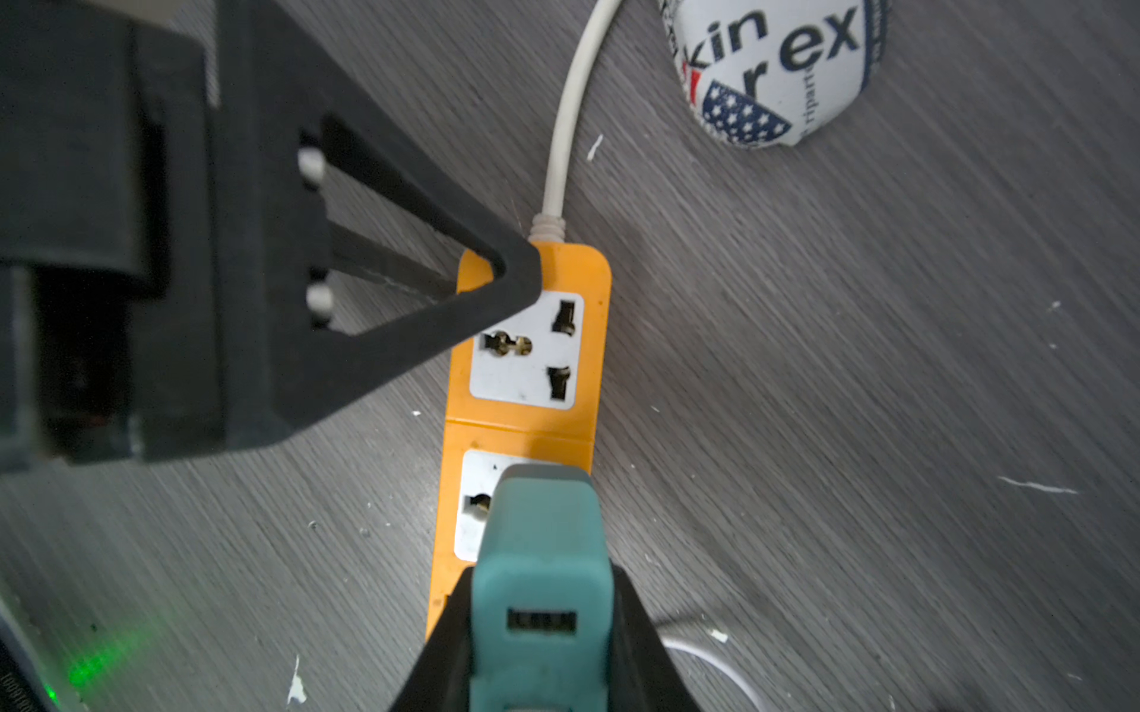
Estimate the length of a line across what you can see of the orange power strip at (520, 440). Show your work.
Physical span ≈ 4.9 cm
Opposite edges: (444, 432), (594, 448)
Span in the image = √((594 - 444)² + (448 - 432)²) = 151 px
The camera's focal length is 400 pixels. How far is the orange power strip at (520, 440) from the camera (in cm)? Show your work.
Depth = focal length · physical span / span in the image = 400 · 4.9 / 151 = 13.0 cm
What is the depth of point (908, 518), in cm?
13.9
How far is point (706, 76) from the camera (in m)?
0.122
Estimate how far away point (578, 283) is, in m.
0.127
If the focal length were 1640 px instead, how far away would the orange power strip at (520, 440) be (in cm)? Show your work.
Depth = focal length · physical span / span in the image = 1640 · 4.9 / 151 = 53.2 cm
